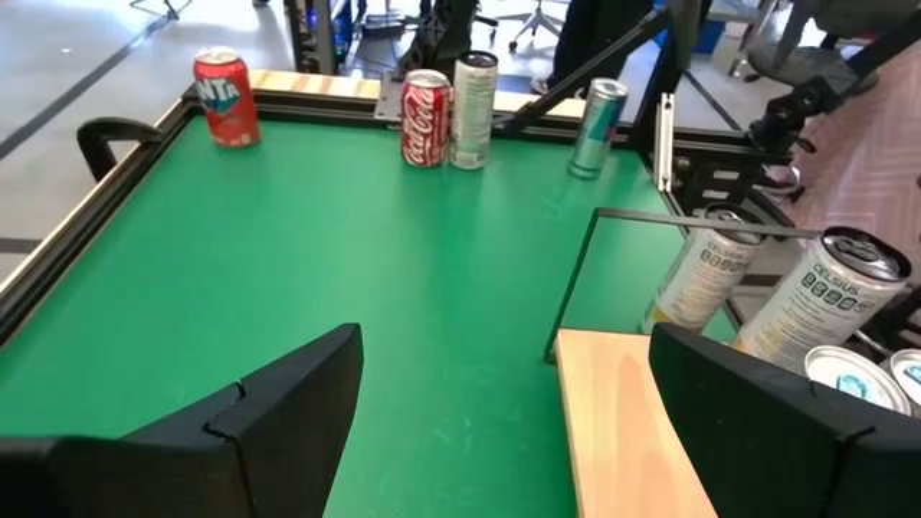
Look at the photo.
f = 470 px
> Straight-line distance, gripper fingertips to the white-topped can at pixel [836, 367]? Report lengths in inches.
9.7 in
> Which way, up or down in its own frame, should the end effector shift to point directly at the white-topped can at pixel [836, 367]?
down
